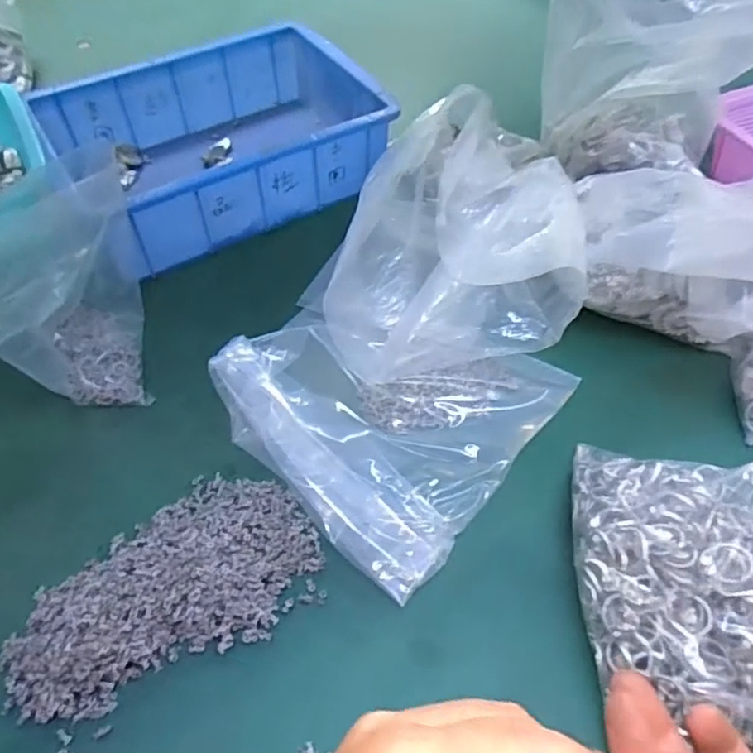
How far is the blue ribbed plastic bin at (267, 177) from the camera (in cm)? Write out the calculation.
Opposite edges: (50, 151), (328, 41)
True span: about 28.8 cm
Span in pixels = sqrt((328 - 50)^2 + (151 - 41)^2) = 299 px
Focal length: about 610 px
Distance from the camera = focal length * true span / span in pixels = 610 * 28.8 / 299 = 58.8 cm
